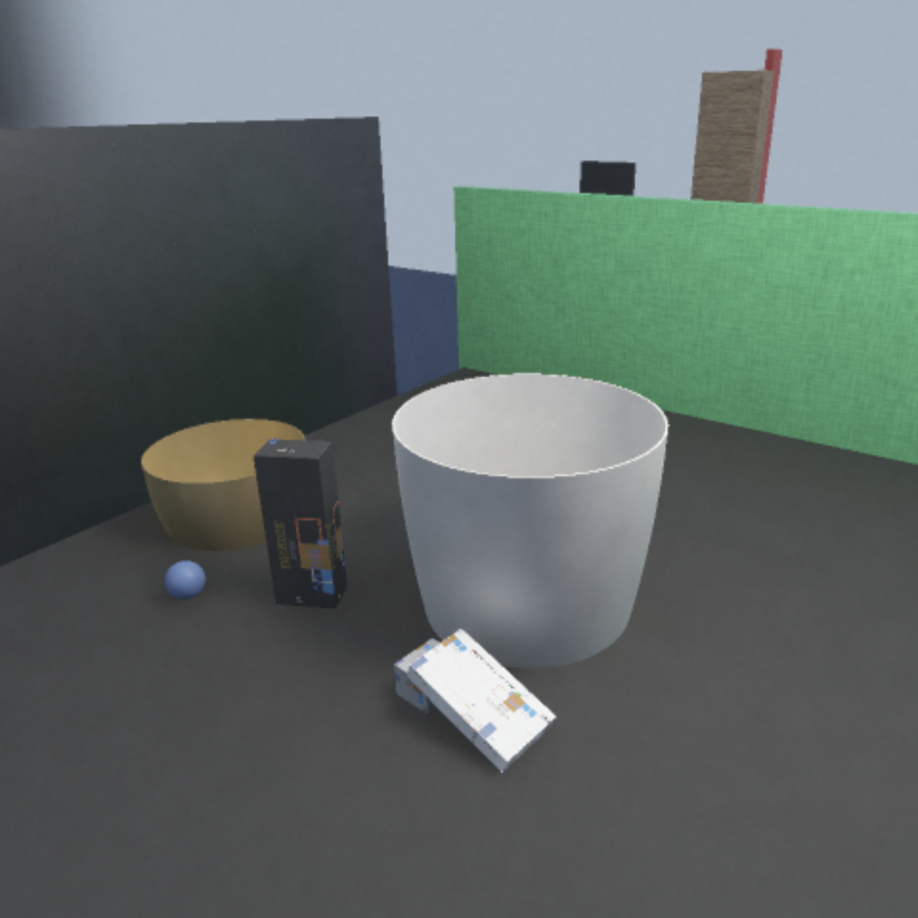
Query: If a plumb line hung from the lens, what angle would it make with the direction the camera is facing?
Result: 65 deg
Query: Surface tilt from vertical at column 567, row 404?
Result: 2 deg
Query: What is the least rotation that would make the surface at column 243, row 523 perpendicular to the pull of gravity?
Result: 81 deg
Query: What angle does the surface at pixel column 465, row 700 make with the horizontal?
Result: 20 deg
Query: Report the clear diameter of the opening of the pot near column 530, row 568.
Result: 25.0 cm
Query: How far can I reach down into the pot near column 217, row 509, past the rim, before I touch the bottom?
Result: 9.0 cm
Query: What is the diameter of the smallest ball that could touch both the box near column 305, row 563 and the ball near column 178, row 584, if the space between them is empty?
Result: 7.9 cm
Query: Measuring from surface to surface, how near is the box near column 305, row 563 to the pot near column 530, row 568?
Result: 6.9 cm
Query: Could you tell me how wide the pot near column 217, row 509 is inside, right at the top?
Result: 18.8 cm
